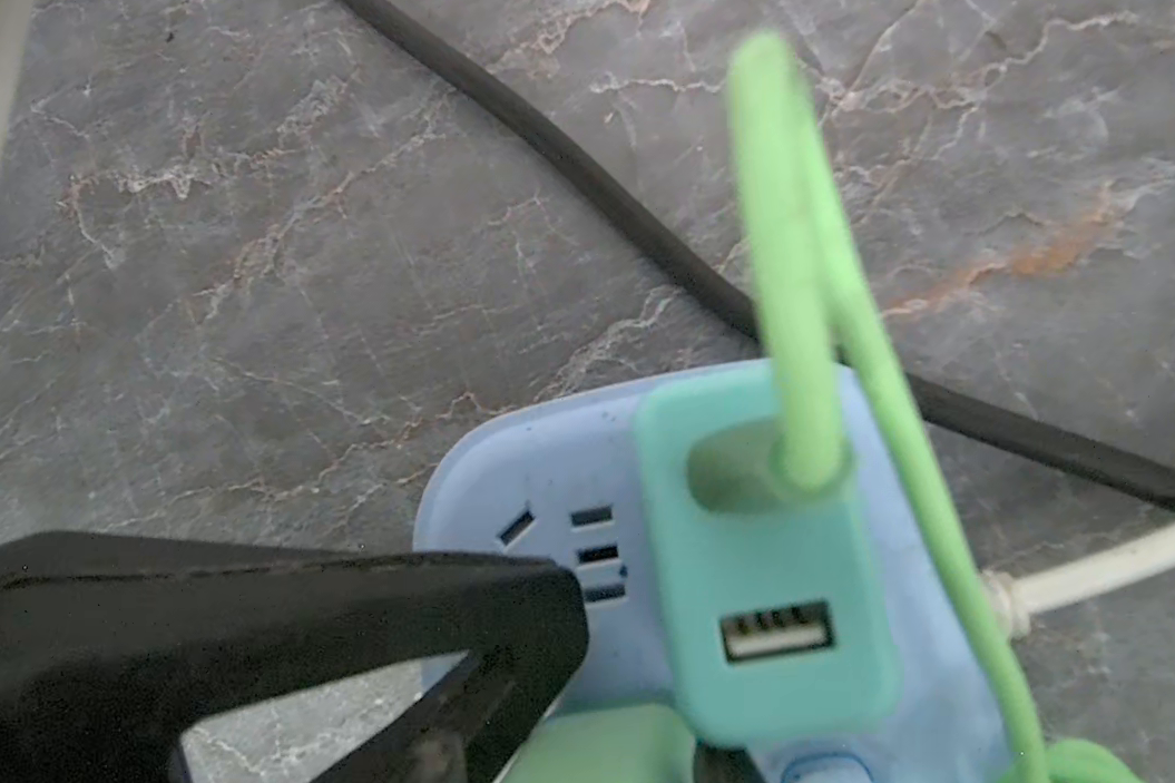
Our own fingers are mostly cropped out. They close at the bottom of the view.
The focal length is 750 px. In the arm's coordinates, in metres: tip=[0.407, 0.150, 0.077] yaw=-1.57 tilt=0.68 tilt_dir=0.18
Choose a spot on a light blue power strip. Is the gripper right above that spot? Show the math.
Light blue power strip: at (530, 487)
Going straight down, the gripper lands at: (582, 775)
Offset right in the image ≈ -0.015 m
Offset up in the image ≈ 0.035 m
Image right, in the arm's axes = (cos(yaw), sin(yaw)) = (cos(-1.57), sin(-1.57)) = (0.001, -1.000)
Image up, in the arm's axes = (-sin(yaw), cos(yaw)) = (1.000, 0.001)
Move = offset right * image right + offset up * image up = -0.015 * (0.001, -1.000) + 0.035 * (1.000, 0.001) = (0.035, 0.015) m
Target = tip + move = (0.407, 0.150) + (0.035, 0.015) = (0.442, 0.165) m
Distance to move = sqrt(0.035^2 + 0.015^2) = 0.038 m
Lined up (within 0.02 m)? 0.038 >= 0.02, so no
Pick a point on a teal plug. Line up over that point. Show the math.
Teal plug: at (783, 654)
Going straight down, the gripper lands at: (582, 775)
Offset right in the image ≈ 0.024 m
Offset up in the image ≈ 0.016 m
Image right, in the arm's axes = (cos(yaw), sin(yaw)) = (cos(-1.57), sin(-1.57)) = (0.001, -1.000)
Image up, in the arm's axes = (-sin(yaw), cos(yaw)) = (1.000, 0.001)
Move = offset right * image right + offset up * image up = 0.024 * (0.001, -1.000) + 0.016 * (1.000, 0.001) = (0.016, -0.024) m
Target = tip + move = (0.407, 0.150) + (0.016, -0.024) = (0.423, 0.126) m
Distance to move = sqrt(0.016^2 + (-0.024)^2) = 0.029 m
Lined up before moving (within 0.02 m)? 0.029 >= 0.02, so no
